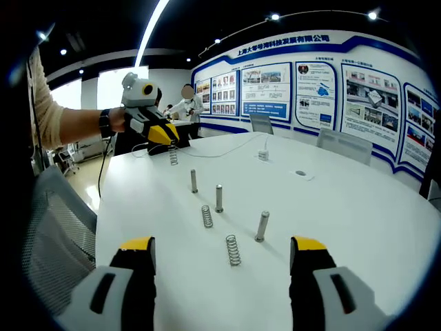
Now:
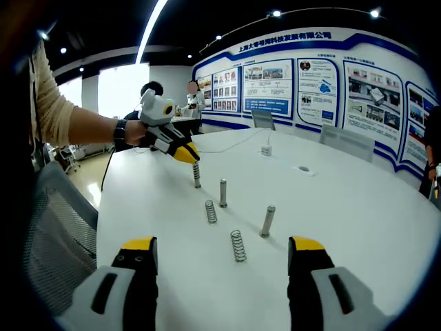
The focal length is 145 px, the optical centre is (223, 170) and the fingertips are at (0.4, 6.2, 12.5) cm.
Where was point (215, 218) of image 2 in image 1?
[211, 223]
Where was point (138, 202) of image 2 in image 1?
[136, 205]
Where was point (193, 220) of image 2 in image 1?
[190, 224]
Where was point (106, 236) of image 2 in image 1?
[105, 239]
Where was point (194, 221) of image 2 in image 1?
[191, 226]
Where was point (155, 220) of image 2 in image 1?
[152, 223]
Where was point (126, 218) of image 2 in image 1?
[124, 221]
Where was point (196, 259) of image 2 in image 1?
[192, 262]
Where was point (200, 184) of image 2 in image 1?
[196, 189]
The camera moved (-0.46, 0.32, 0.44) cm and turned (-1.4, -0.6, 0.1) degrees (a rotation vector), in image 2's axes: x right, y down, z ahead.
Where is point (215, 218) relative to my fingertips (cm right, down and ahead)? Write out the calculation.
Match in image 1: (211, 223)
Lens distortion: small
Corrected for the turn = (211, 223) rotated by (1.4, 0.6, -0.1) degrees = (213, 219)
Disparity in x = 213 - 215 = -2 px, too small to triangulate
Depth: about 24.6 cm
Right of the camera: about -1.3 cm
Down from the camera: about 8.5 cm
Offset = (right, down, depth) - fingertips = (-1.3, 8.5, 24.6) - (0.4, 6.2, 12.5) = (-1.7, 2.3, 12.1) cm
Between the fingers? no
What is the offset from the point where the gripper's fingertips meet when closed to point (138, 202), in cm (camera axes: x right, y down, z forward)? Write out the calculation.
Match in image 1: (136, 205)
Lens distortion: too large to triangulate
Depth: about 28.1 cm
Right of the camera: about -19.1 cm
Down from the camera: about 7.1 cm
Offset = (right, down, depth) - fingertips = (-19.1, 7.1, 28.1) - (0.4, 6.2, 12.5) = (-19.5, 0.9, 15.6) cm
Between the fingers? no
